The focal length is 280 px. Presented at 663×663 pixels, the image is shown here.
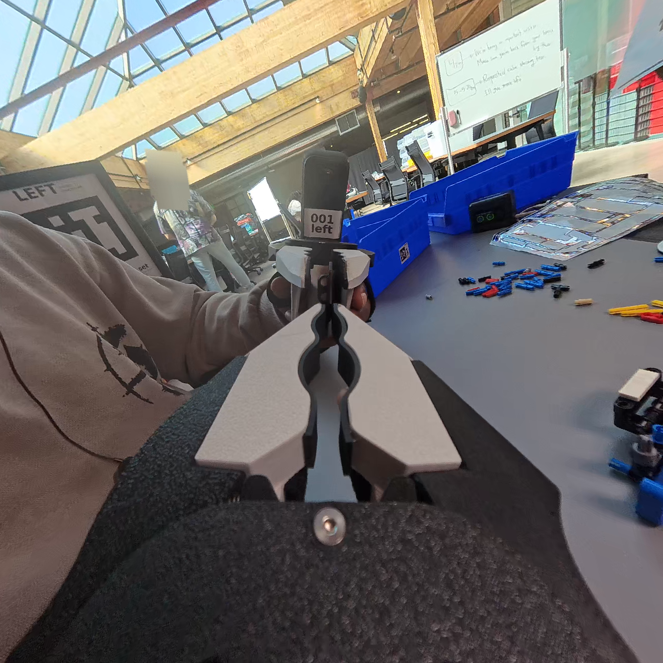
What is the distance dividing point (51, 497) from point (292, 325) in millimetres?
234

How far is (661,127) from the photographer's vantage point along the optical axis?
3.43m

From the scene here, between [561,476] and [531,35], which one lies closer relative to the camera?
[561,476]

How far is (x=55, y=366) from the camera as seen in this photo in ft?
0.78

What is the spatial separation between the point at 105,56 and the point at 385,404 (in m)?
6.53

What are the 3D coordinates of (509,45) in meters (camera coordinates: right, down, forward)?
(1.421, -2.286, 2.225)

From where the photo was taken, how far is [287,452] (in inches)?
2.67

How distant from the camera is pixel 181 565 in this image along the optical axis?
4.5cm

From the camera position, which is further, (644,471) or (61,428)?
(61,428)

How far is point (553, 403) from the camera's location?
0.19 m

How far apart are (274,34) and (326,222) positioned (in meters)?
5.98

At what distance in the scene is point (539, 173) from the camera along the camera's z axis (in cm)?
57.6

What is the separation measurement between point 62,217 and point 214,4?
6260 mm

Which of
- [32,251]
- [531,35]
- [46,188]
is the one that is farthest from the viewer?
[531,35]

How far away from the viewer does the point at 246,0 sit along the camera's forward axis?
4514 millimetres

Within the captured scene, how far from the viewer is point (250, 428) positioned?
0.07 metres

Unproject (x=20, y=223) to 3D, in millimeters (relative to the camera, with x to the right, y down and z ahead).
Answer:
(-322, -112, 288)

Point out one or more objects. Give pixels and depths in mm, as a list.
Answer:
- whiteboard (498, 68): 2295 mm
